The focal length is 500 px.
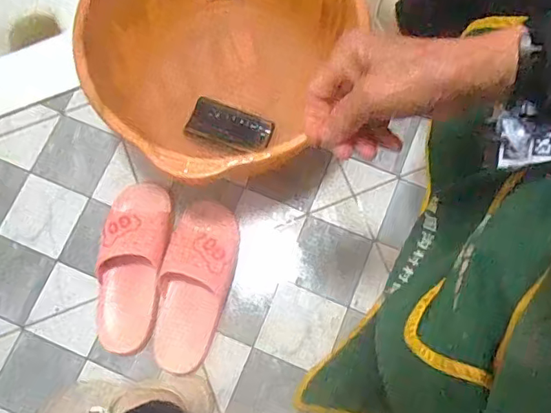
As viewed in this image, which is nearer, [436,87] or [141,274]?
[436,87]

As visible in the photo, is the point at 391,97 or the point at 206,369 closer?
the point at 391,97

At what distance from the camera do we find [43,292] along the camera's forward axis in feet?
2.427

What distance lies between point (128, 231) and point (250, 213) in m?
0.179

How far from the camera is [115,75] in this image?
715mm

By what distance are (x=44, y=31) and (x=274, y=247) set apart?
66.9cm

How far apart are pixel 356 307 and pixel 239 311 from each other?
17.0 cm

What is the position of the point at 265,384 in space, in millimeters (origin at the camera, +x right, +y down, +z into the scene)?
(-14, 250, 705)

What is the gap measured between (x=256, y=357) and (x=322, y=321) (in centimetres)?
10.6

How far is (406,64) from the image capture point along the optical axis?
304 millimetres

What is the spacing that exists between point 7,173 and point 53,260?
0.163m

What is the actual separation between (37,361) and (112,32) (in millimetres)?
474

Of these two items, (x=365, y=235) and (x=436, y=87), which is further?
(x=365, y=235)

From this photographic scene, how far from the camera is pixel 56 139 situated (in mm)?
798

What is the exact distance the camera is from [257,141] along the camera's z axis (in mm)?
754

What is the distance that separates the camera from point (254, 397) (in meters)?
0.700

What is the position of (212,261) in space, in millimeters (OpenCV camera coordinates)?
(-87, 76, 701)

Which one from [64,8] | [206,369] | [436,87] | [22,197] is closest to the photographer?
[436,87]

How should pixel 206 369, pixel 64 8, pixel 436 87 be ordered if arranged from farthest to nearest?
pixel 64 8
pixel 206 369
pixel 436 87

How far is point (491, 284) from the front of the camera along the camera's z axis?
0.323 meters

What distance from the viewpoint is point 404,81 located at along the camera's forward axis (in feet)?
0.997

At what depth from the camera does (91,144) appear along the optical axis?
787mm

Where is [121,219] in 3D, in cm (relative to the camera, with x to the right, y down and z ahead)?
(-22.1, 1.8, 72.2)
